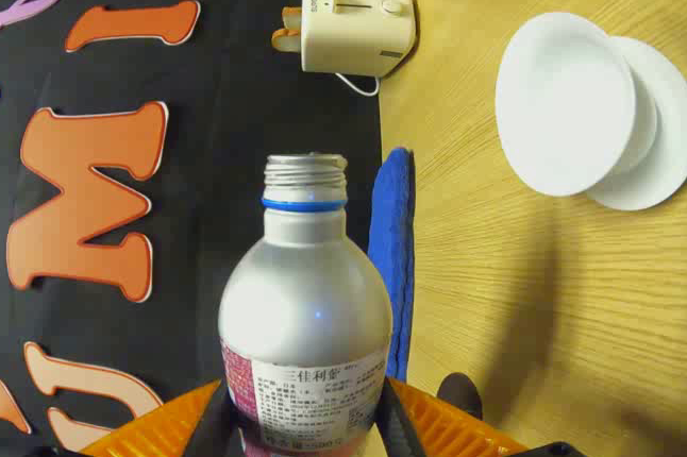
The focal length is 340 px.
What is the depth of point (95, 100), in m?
0.498
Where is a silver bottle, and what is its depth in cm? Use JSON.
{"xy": [306, 306], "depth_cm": 9.5}
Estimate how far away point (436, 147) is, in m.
0.354
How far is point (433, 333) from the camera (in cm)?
34.4
